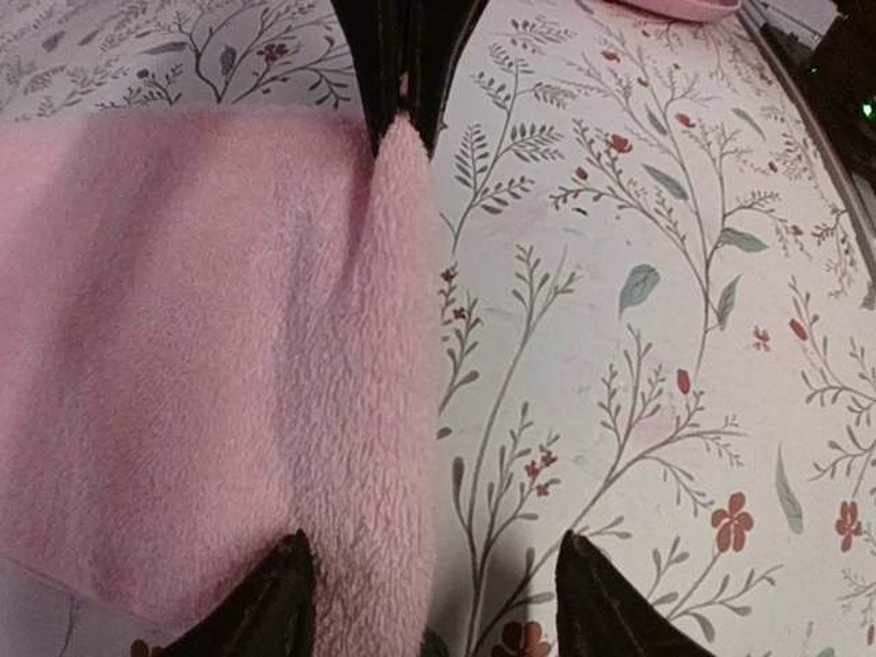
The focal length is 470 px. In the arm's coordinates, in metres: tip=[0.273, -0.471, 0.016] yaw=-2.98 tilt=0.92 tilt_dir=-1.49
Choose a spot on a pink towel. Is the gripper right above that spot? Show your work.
Pink towel: at (216, 300)
Where the gripper would land: (435, 558)
Offset right in the picture ≈ -0.057 m
Offset up in the picture ≈ 0.060 m
Picture right, in the arm's axes = (cos(yaw), sin(yaw)) = (cos(-2.98), sin(-2.98)) = (-0.987, -0.161)
Picture up, in the arm's axes = (-sin(yaw), cos(yaw)) = (0.161, -0.987)
Move = offset right · picture right + offset up · picture up = -0.057 · (-0.987, -0.161) + 0.060 · (0.161, -0.987) = (0.066, -0.050) m
Goal = tip + move = (0.273, -0.471) + (0.066, -0.050) = (0.339, -0.521) m
Distance to move = √(0.066² + (-0.050)²) = 0.083 m
Lined up (within 0.02 m)? 0.083 ≥ 0.02, so no
